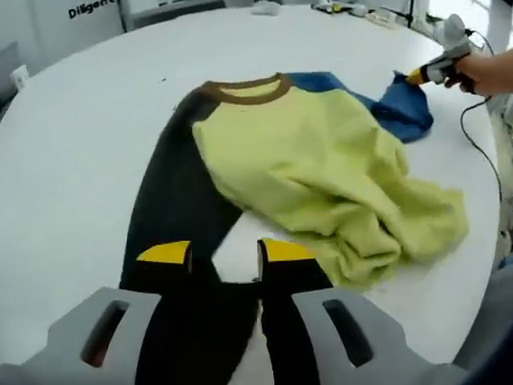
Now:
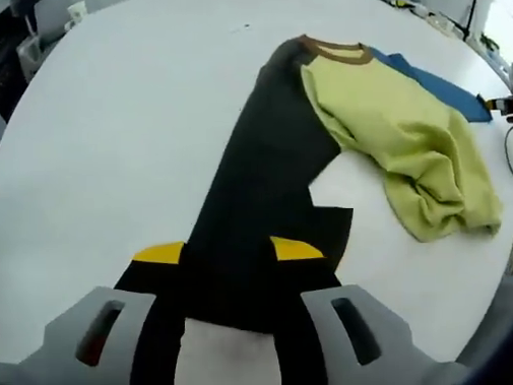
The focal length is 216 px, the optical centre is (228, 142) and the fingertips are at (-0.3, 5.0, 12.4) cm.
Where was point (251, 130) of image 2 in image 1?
[149, 203]
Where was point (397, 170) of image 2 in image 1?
[304, 228]
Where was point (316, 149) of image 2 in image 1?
[215, 216]
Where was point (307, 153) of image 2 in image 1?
[207, 221]
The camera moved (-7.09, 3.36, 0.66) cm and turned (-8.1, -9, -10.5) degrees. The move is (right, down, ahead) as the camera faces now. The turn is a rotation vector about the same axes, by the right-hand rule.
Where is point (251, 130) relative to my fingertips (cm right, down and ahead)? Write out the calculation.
Match in image 1: (149, 203)
Lens distortion: too large to triangulate
Depth ≈ 18.8 cm
Right of the camera = (x − centre x) × depth ÷ focal length = (251 − 228) × 18.8 ÷ 216 = 2.0 cm
Down from the camera = (y − centre y) × depth ÷ focal length = (130 − 142) × 18.8 ÷ 216 = -1.0 cm
From the fingertips = (right, down, depth) − fingertips = (2.0, -1.0, 18.8) − (-0.3, 5.0, 12.4) = (2.3, -6.0, 6.4) cm
Between the fingers? no
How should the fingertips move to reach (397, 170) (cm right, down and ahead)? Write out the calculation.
Match in image 1: (304, 228)
Lens distortion: too large to triangulate
Depth ≈ 14.2 cm
Right of the camera ≈ 14.5 cm
Down from the camera ≈ 2.4 cm
From the fingertips = (right, down, depth) − fingertips = (14.5, 2.4, 14.2) − (-0.3, 5.0, 12.4) = (14.8, -2.6, 1.8) cm
Between the fingers? no
